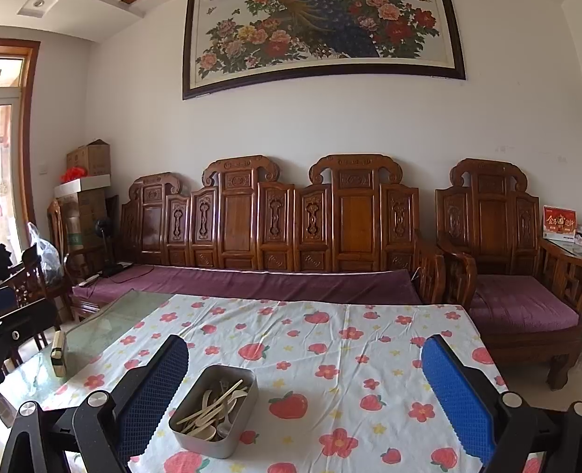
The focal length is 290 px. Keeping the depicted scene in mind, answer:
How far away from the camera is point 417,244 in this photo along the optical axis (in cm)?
140.3

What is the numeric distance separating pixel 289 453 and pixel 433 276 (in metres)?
0.859

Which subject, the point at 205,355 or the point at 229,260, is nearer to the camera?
the point at 205,355

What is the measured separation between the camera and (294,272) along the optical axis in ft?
5.262

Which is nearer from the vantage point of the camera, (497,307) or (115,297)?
(497,307)

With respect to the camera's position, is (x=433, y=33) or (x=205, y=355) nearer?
(x=205, y=355)

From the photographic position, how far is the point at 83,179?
1.708 meters

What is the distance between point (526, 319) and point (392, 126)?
3.997 ft

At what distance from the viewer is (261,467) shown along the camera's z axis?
367mm

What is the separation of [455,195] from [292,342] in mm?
1248

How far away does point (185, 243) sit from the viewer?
184.9 cm

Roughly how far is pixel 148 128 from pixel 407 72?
1.822 meters

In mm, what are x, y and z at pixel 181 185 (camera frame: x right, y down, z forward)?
(-762, -362, 1885)

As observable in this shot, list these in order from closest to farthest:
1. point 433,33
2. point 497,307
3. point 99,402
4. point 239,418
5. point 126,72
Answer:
1. point 99,402
2. point 239,418
3. point 497,307
4. point 433,33
5. point 126,72

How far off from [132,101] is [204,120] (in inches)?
30.88

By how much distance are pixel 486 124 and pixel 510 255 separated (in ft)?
2.578

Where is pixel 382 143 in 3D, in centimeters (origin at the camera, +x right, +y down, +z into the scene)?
(51.4, -53.9, 152.9)

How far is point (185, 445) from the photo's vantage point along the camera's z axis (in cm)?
39.0

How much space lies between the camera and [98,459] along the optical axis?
0.135ft

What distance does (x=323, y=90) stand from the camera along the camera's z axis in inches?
61.04

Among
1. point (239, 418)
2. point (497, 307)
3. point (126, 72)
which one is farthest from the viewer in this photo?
point (126, 72)

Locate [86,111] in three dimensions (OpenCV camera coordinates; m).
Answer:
(-1.952, -1.228, 2.043)

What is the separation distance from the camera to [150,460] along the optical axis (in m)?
0.359
